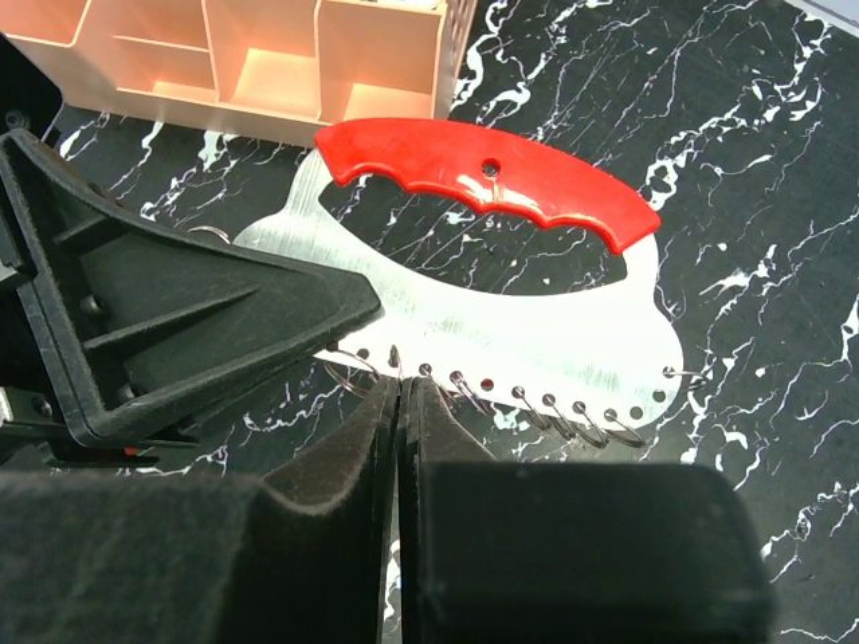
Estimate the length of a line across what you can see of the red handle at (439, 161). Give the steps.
Real span ~ 11.4 cm
Edge pixels: (320, 132), (658, 216)
Apparent span = sqrt((658 - 320)**2 + (216 - 132)**2) = 348 px
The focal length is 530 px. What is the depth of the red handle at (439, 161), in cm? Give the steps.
Distance = focal length * real span / apparent span = 530 * 11.4 / 348 = 17.4 cm
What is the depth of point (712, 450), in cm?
34.7
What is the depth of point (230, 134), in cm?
42.5
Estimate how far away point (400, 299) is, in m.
0.166
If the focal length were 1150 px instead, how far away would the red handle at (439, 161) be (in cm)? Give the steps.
Distance = focal length * real span / apparent span = 1150 * 11.4 / 348 = 37.7 cm
